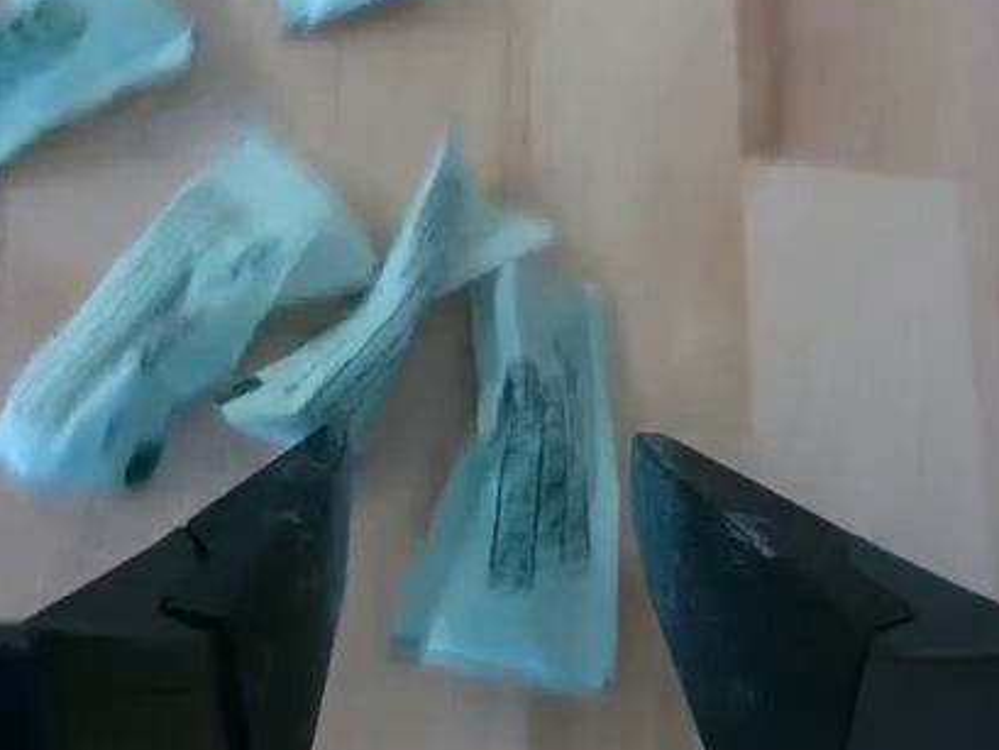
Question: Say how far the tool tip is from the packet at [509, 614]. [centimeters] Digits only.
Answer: 2.5

